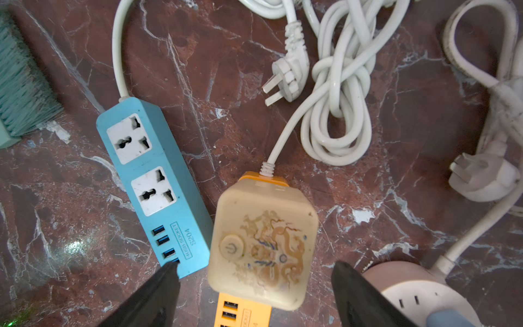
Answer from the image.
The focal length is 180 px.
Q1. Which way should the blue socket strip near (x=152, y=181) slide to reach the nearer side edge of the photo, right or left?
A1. left

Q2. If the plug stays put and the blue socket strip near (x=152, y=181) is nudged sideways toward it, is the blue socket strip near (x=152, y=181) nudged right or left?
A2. right

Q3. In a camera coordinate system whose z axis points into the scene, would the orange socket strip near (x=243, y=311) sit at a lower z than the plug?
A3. no

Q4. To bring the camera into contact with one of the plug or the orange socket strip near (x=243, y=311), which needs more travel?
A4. the orange socket strip

